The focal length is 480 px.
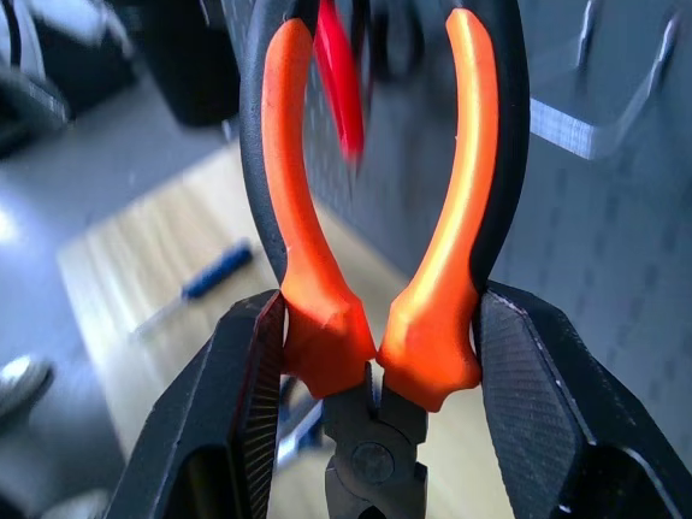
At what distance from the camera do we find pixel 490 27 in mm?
88

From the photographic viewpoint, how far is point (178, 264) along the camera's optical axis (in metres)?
0.505

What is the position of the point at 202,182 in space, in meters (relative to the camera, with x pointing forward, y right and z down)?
(0.590, -0.179, -0.096)

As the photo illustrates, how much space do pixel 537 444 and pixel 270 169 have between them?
67 mm

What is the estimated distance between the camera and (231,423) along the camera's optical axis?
61 millimetres

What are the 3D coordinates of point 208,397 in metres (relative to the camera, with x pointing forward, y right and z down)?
(0.064, -0.019, 0.019)

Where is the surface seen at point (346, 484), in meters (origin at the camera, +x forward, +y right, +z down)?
(0.099, 0.000, 0.047)

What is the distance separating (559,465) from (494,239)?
4.0 cm

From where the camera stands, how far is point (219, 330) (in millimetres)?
77

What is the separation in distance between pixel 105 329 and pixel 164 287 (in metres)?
0.071

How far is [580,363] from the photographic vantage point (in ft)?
0.222

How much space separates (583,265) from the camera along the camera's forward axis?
232mm

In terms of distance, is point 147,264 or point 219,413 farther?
point 147,264

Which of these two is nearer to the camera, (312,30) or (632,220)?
(312,30)

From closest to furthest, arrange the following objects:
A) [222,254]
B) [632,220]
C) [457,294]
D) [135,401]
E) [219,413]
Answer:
[219,413] → [457,294] → [632,220] → [135,401] → [222,254]

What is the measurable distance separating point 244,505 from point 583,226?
0.659 feet

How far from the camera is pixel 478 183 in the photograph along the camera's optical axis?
3.47 inches

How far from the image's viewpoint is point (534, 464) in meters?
0.070

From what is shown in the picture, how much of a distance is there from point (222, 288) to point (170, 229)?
131mm

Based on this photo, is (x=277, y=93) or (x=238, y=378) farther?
(x=277, y=93)

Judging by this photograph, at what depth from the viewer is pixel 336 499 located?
0.103 meters

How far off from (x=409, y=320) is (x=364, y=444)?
2.8 centimetres

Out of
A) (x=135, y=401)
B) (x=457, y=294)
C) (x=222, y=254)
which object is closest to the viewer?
(x=457, y=294)
